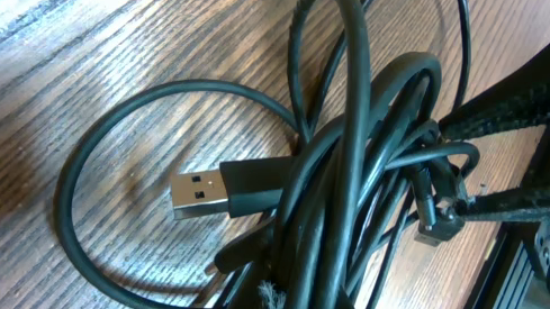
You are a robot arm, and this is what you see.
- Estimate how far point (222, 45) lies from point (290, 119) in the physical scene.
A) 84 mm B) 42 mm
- B) 42 mm
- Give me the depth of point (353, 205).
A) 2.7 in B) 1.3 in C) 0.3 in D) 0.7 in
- A) 2.7 in
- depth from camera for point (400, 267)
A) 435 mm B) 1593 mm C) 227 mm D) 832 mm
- C) 227 mm
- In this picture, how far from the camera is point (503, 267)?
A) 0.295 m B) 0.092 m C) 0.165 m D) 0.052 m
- A) 0.295 m
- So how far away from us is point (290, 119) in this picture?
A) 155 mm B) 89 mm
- A) 155 mm
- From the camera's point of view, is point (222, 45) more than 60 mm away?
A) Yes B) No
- A) Yes
